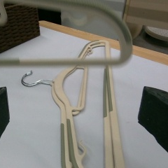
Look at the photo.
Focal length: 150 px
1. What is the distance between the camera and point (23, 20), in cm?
It's roughly 46.5 centimetres from the lens.
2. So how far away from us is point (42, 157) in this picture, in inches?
It's 8.6 inches away.
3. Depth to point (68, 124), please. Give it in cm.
Its depth is about 26.3 centimetres.
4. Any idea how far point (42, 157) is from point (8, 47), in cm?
Roughly 37.4 centimetres in a straight line.
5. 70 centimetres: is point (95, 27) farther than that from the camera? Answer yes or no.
yes
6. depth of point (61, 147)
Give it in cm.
It's roughly 23.3 centimetres from the lens.
